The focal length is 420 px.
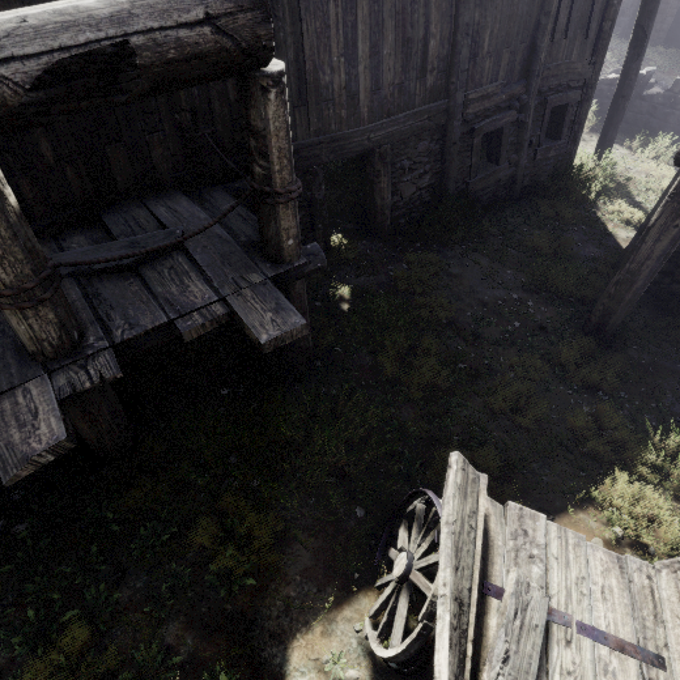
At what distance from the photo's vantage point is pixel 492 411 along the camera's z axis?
555cm

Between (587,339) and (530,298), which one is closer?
(587,339)

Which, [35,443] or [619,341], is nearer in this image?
[35,443]

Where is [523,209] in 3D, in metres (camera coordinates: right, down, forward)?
(4.49, -3.19, 10.15)

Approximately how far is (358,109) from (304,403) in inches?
184

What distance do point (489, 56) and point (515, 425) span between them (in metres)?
6.70

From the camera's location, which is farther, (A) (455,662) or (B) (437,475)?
(B) (437,475)

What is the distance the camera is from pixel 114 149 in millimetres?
4868

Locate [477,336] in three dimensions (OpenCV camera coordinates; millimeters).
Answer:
(2193, -61, 6640)

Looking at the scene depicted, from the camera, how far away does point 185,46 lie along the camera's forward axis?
2826 mm

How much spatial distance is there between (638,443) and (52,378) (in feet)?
20.5

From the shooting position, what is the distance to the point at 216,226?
4.86m

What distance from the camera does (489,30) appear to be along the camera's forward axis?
725 cm

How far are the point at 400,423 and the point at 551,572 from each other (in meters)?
2.29

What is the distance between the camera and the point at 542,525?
3357 mm

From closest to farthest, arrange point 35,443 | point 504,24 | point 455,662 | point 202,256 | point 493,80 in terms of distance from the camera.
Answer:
point 455,662 → point 35,443 → point 202,256 → point 504,24 → point 493,80

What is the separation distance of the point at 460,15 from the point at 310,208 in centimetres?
392

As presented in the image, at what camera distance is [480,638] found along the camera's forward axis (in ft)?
9.14

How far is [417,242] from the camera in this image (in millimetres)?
8523

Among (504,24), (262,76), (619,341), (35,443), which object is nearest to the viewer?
(35,443)

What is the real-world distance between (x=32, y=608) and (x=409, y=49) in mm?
8230

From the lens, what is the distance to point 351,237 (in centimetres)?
840

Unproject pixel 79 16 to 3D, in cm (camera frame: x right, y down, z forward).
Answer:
(-160, -199, 253)
